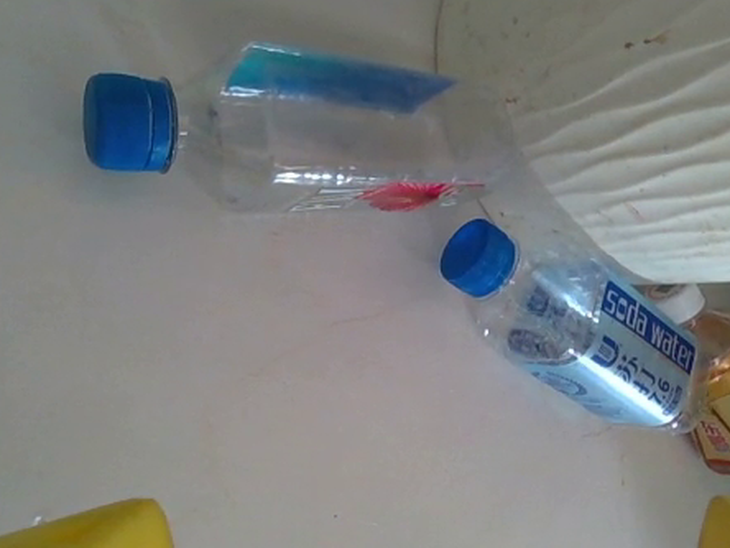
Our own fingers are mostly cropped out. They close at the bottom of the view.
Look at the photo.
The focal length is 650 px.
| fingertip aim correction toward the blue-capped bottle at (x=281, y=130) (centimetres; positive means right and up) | -4.9, 2.7 |
